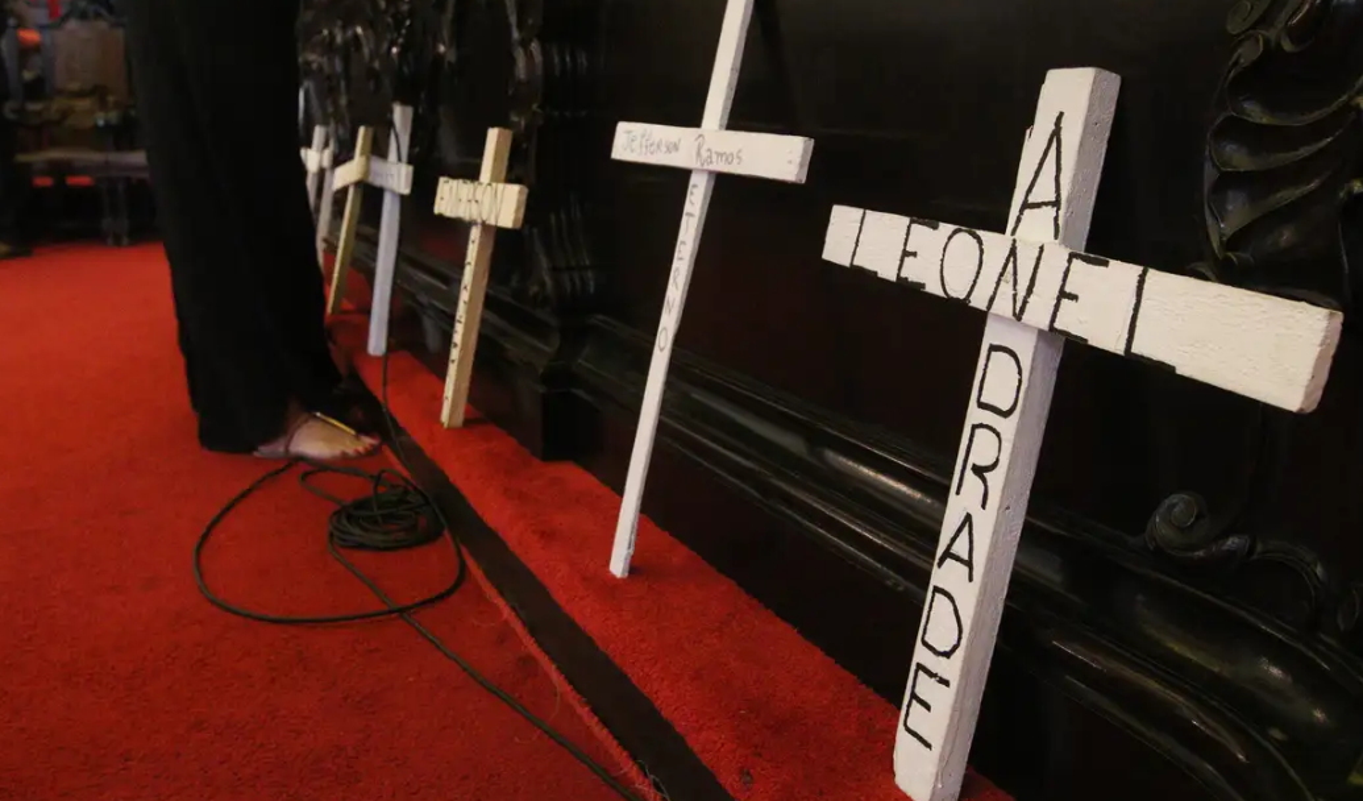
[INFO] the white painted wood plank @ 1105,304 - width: 63 mm.
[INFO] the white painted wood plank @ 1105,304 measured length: 380 mm.
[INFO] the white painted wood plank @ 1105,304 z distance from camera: 925 mm.
